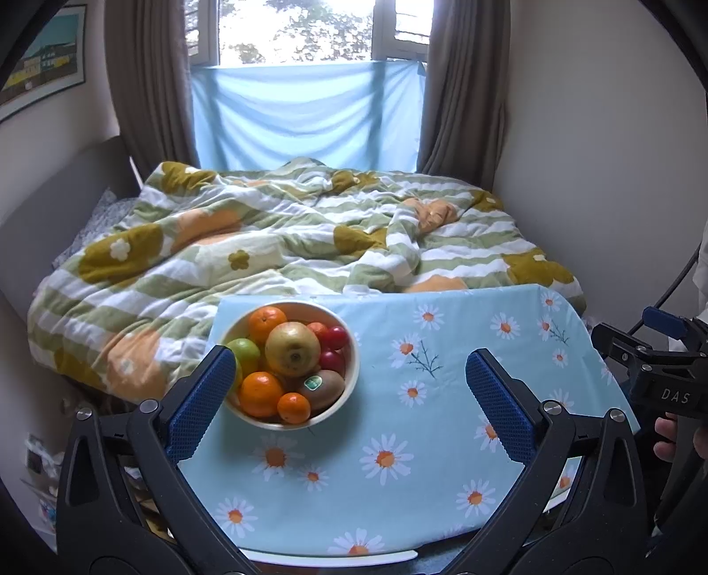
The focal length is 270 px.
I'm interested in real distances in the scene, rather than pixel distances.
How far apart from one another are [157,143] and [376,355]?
1.474 m

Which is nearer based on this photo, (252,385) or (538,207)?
(252,385)

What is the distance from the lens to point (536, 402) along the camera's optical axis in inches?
2.65

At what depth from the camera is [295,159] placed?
1305 millimetres

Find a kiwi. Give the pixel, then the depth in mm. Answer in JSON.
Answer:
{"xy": [322, 389], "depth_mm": 298}

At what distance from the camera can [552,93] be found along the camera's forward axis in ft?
2.396

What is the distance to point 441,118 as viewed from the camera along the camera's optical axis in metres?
1.233

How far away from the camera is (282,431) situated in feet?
0.955

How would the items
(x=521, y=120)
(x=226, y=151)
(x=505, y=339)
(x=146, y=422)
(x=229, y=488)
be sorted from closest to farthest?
(x=146, y=422)
(x=229, y=488)
(x=505, y=339)
(x=521, y=120)
(x=226, y=151)

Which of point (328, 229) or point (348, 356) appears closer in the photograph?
point (348, 356)

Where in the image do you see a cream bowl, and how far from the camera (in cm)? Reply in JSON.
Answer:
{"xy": [351, 380], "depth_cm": 31.7}

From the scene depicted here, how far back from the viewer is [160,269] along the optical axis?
0.683 metres

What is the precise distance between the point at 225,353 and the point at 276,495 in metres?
0.260

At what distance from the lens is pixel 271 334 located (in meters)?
0.320

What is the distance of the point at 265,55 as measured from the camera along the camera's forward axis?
1060 mm

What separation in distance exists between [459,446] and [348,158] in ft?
4.979

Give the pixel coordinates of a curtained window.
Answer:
[309,110]

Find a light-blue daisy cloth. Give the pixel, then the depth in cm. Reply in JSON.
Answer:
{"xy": [398, 442], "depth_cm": 28.5}

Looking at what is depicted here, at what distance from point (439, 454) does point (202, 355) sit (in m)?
0.519

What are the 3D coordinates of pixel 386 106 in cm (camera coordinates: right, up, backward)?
(19.3, 91.7, -132.0)

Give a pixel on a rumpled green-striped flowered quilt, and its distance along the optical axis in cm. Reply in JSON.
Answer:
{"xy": [288, 239], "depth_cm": 81.7}

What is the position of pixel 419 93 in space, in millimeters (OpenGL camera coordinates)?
(379, 999, -1268)

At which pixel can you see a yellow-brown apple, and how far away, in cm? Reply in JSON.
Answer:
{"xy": [292, 347], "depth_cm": 30.3}
